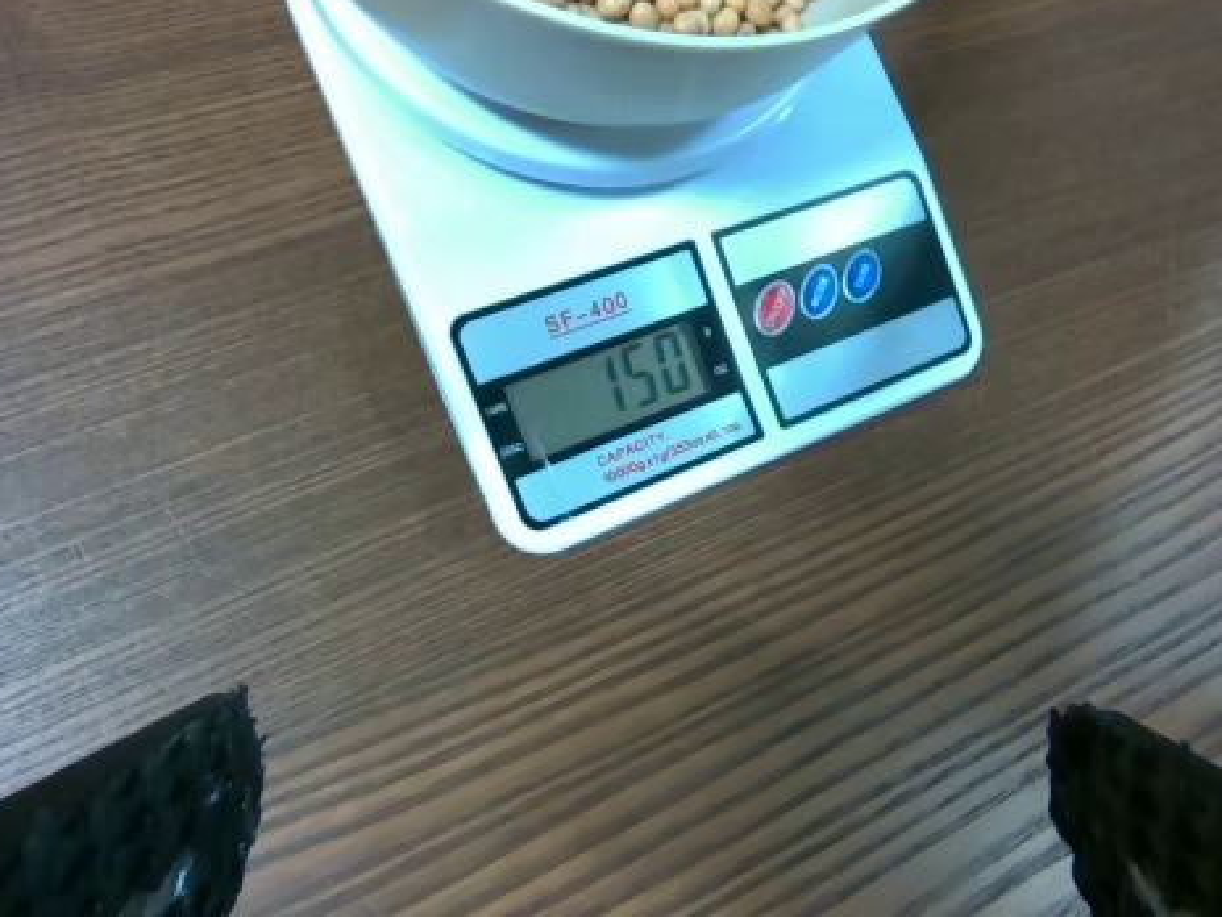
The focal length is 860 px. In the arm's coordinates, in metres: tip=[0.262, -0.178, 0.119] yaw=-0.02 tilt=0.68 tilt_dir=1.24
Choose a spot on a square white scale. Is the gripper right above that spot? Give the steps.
Square white scale: at (846, 325)
Spot straight below the gripper: (552, 665)
Offset right in the image: about 0.077 m
Offset up in the image: about 0.093 m
Image right, in the arm's axes = (cos(yaw), sin(yaw)) = (cos(-0.02), sin(-0.02)) = (1.000, -0.020)
Image up, in the arm's axes = (-sin(yaw), cos(yaw)) = (0.020, 1.000)
Move = offset right * image right + offset up * image up = 0.077 * (1.000, -0.020) + 0.093 * (0.020, 1.000) = (0.079, 0.091) m
Target = tip + move = (0.262, -0.178) + (0.079, 0.091) = (0.341, -0.087) m
Length of the move = sqrt(0.079^2 + 0.091^2) = 0.121 m
Lined up (within 0.02 m)? 0.121 >= 0.02, so no
